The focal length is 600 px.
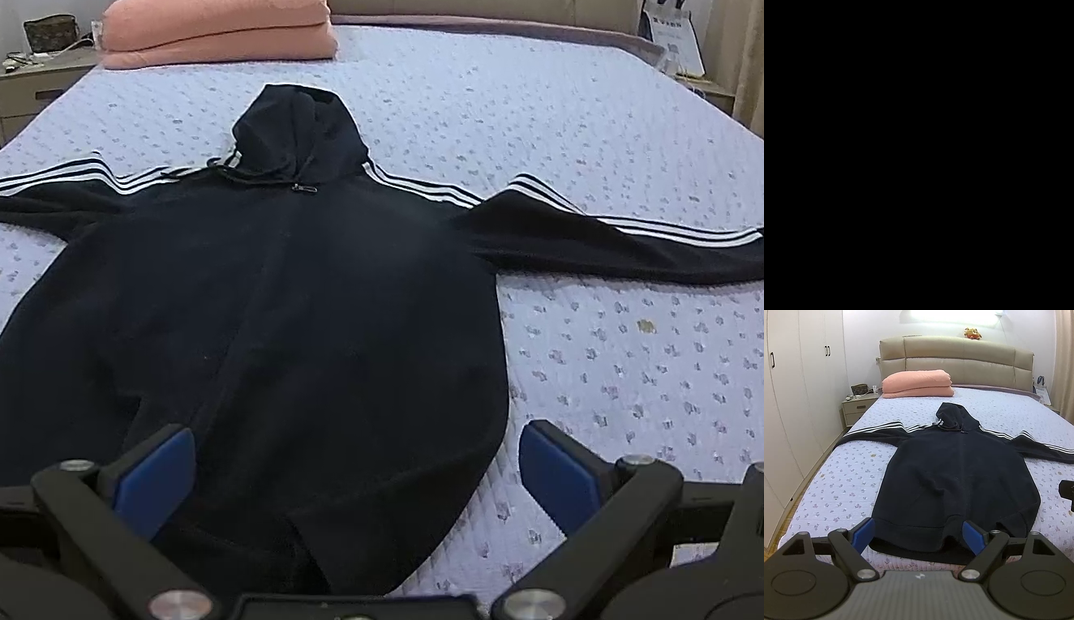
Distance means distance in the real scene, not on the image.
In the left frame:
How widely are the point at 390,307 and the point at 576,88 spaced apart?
3.689ft

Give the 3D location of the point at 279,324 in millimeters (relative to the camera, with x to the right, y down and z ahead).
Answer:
(-99, 15, 575)

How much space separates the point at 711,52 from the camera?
2.220 meters

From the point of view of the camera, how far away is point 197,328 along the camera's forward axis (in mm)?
560

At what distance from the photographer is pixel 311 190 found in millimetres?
810

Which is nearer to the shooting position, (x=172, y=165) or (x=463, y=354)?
(x=463, y=354)

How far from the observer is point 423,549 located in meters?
0.389

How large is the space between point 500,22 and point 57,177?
5.394ft

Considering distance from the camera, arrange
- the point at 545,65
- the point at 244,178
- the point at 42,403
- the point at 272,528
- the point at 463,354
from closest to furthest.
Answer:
the point at 272,528, the point at 42,403, the point at 463,354, the point at 244,178, the point at 545,65

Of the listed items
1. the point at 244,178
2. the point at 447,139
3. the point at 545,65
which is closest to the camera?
the point at 244,178

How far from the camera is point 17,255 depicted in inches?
25.92

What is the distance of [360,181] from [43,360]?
493 millimetres

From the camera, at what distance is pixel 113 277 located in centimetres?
60.7

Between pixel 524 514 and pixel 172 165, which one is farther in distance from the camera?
pixel 172 165

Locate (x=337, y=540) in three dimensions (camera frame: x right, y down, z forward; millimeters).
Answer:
(-28, 149, 369)

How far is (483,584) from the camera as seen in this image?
1.284ft

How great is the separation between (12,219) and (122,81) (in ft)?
2.337

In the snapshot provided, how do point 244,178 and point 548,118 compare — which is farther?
point 548,118

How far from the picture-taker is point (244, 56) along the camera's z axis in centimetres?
142.9

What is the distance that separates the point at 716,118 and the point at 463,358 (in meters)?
1.304

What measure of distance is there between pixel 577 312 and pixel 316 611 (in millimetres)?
625

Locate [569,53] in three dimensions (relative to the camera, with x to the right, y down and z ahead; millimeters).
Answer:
(617, -828, 1780)

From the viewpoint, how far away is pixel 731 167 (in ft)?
3.630
